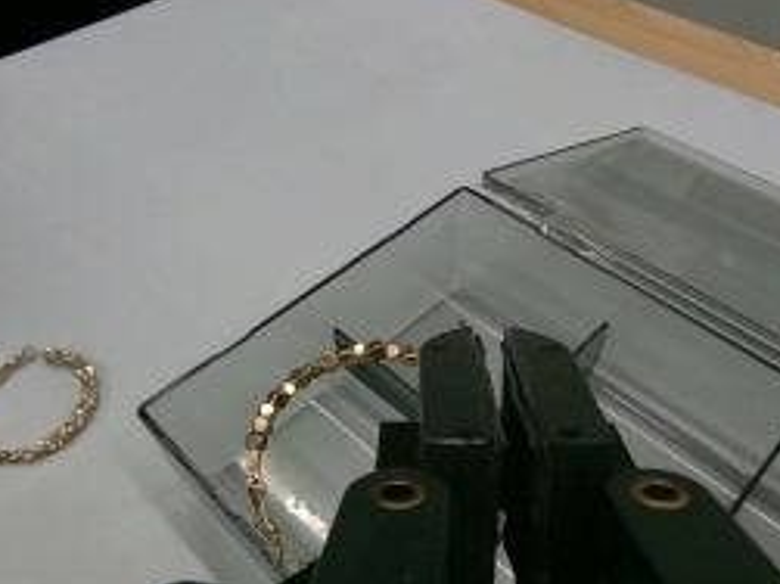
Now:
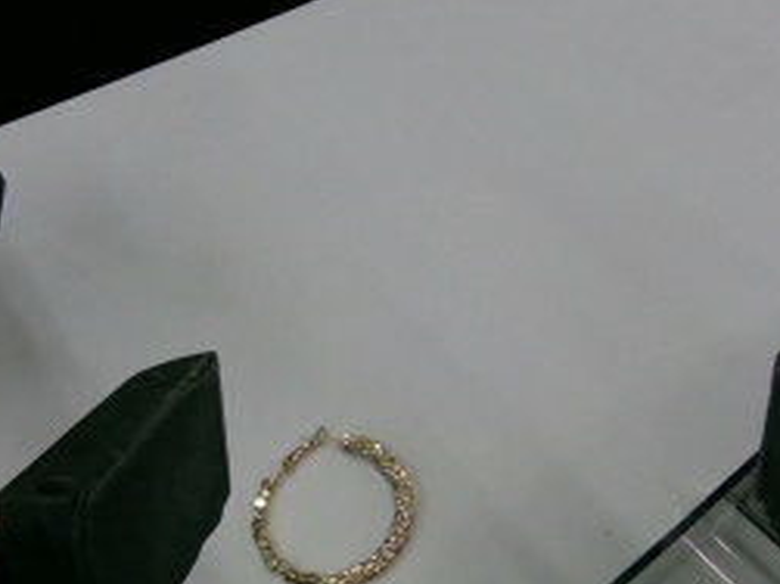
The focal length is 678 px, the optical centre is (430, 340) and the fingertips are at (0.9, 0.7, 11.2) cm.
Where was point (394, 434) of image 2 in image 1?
[93, 347]
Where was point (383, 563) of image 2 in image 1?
[65, 438]
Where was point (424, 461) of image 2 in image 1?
[114, 364]
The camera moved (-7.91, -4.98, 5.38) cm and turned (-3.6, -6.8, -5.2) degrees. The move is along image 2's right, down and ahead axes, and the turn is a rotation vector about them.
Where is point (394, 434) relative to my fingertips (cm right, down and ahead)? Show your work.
Same point in image 1: (93, 347)
Lens distortion: small
Without the rotation = (93, 347) rotated by (3.6, 6.8, 5.2) degrees = (190, 279)
Shift in x = 190 − 394 = -204 px
Pixels from centre = 190 − 430 = -240 px
Depth = (focal length × move right − pixels from centre × move ahead) ÷ shift = (678 × (-7.91) − (-240) × 5.38) ÷ (-204) = (-5362.98 − (-1291.2)) ÷ (-204) = -4071.78 ÷ (-204) = 20.0 cm
Right of the camera = (x − centre x) × depth ÷ focal length = (394 − 430) × 20.0 ÷ 678 = -1.1 cm
Down from the camera = (y − centre y) × depth ÷ focal length = (434 − 340) × 20.0 ÷ 678 = 2.8 cm
Offset = (right, down, depth) − fingertips = (-1.1, 2.8, 20.0) − (0.9, 0.7, 11.2) = (-2.0, 2.1, 8.8) cm
Between the fingers? no
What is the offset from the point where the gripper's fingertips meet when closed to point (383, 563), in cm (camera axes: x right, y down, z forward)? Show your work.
Same point in image 1: (65, 438)
Lens distortion: small
Without the rotation = (65, 438) rotated by (3.6, 6.8, 5.2) degrees = (160, 363)
Shift in x = 160 − 383 = -223 px
Pixels from centre = 160 − 430 = -270 px
Depth = (focal length × move right − pixels from centre × move ahead) ÷ shift = (678 × (-7.91) − (-270) × 5.38) ÷ (-223) = (-5362.98 − (-1452.6)) ÷ (-223) = -3910.38 ÷ (-223) = 17.5 cm
Right of the camera = (x − centre x) × depth ÷ focal length = (383 − 430) × 17.5 ÷ 678 = -1.2 cm
Down from the camera = (y − centre y) × depth ÷ focal length = (563 − 340) × 17.5 ÷ 678 = 5.8 cm
Offset = (right, down, depth) − fingertips = (-1.2, 5.8, 17.5) − (0.9, 0.7, 11.2) = (-2.1, 5.1, 6.3) cm
Between the fingers? no
